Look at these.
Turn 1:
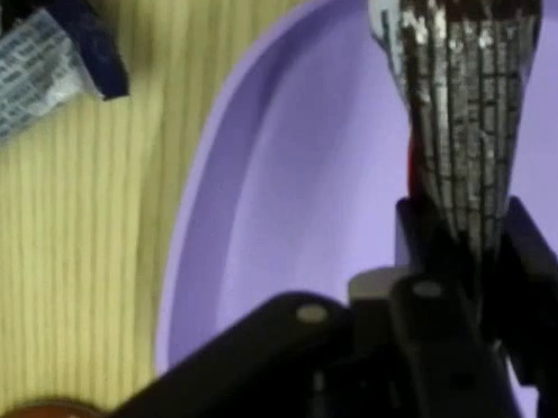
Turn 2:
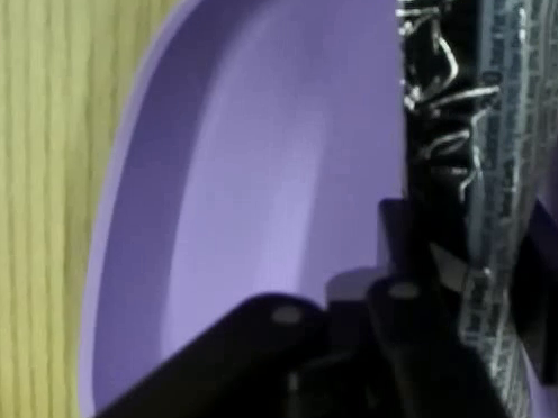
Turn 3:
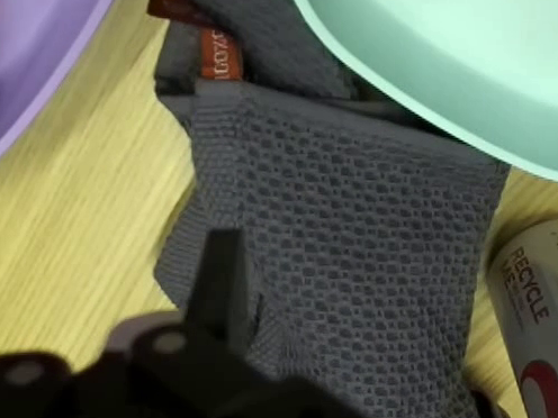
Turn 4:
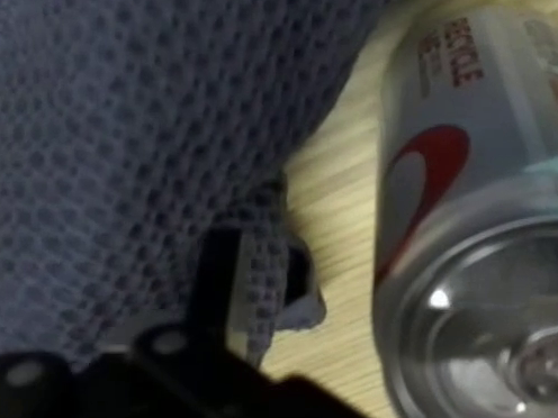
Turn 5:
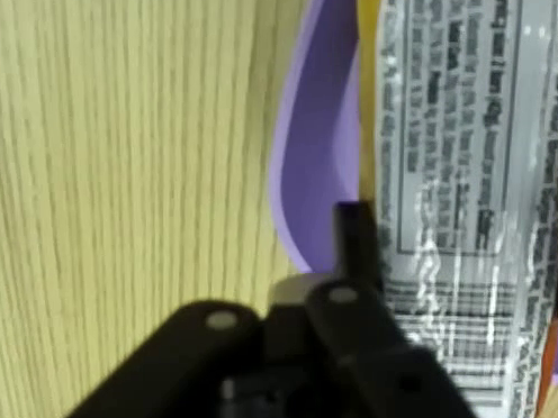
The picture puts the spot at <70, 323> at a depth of 32.4 cm.
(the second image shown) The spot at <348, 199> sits 21.4 cm from the camera.
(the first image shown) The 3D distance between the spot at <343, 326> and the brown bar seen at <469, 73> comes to 5.0 cm.
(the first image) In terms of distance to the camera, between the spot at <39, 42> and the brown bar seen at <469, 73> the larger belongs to the spot at <39, 42>.
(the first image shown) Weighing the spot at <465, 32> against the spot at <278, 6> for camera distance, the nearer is the spot at <465, 32>.
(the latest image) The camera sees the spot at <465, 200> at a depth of 14.7 cm.
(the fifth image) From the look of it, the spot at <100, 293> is 31.0 cm from the camera.
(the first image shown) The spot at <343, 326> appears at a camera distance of 12.0 cm.
